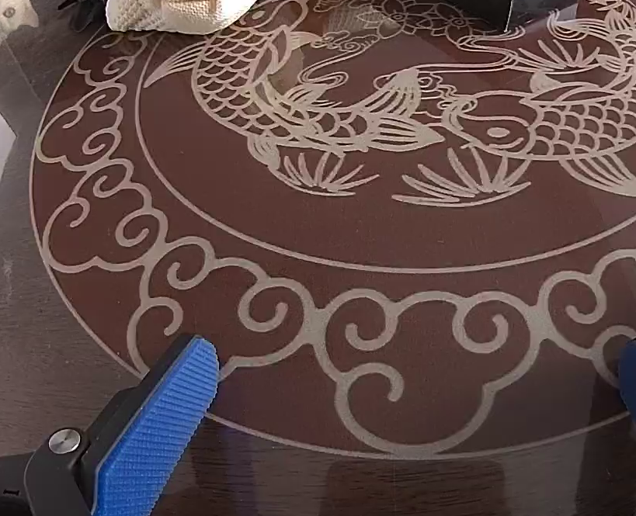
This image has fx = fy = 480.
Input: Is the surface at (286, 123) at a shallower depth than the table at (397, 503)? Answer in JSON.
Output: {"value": false}
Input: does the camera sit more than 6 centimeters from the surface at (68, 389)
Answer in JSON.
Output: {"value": true}
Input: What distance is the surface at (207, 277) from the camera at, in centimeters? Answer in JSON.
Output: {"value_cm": 13.5}
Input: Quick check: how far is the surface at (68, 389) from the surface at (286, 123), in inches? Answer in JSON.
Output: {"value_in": 4.4}
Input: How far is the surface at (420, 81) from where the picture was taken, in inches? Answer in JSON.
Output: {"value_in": 6.3}
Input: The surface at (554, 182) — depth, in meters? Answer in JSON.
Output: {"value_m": 0.130}
